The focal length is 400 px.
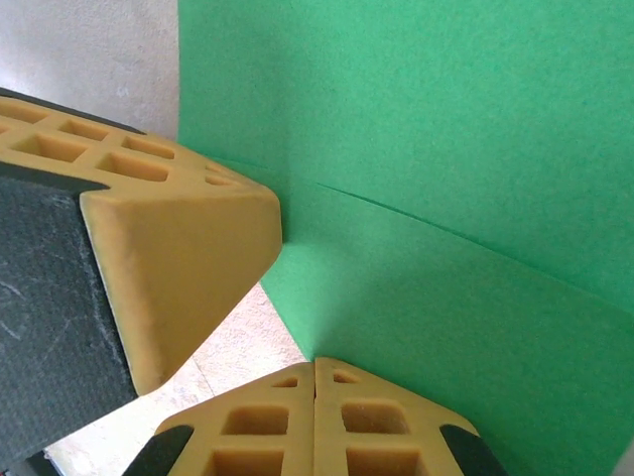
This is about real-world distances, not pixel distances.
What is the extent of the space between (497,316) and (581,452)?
0.025 metres

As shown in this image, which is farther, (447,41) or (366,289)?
(366,289)

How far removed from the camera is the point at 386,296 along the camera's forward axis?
0.251 feet

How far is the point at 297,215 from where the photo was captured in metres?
0.084

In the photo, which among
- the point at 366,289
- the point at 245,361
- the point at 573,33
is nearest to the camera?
the point at 573,33

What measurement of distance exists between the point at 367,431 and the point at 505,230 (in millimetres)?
44

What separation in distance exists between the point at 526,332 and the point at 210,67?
0.266ft

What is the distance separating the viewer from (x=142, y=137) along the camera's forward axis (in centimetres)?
8.7

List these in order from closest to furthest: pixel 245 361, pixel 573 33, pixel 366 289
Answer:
pixel 573 33 < pixel 366 289 < pixel 245 361

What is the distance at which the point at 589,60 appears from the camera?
1.96 inches

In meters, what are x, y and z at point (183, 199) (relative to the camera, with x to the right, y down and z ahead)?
(-0.020, -0.006, 0.060)

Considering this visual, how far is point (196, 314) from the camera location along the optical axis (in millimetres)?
68

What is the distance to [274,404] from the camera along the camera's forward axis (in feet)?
0.236

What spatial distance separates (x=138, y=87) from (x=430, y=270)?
3.44 inches

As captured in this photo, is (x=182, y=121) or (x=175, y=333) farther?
(x=182, y=121)

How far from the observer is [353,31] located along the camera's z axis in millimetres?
66

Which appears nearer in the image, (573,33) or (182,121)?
(573,33)

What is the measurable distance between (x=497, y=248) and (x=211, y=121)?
0.219 feet

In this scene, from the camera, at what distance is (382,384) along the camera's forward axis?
0.257ft

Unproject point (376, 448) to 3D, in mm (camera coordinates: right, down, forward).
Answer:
(9, 31, 59)

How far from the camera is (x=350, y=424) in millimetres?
74

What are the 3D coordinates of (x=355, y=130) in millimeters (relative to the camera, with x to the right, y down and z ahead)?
(7, -19, 71)

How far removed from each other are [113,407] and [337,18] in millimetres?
75
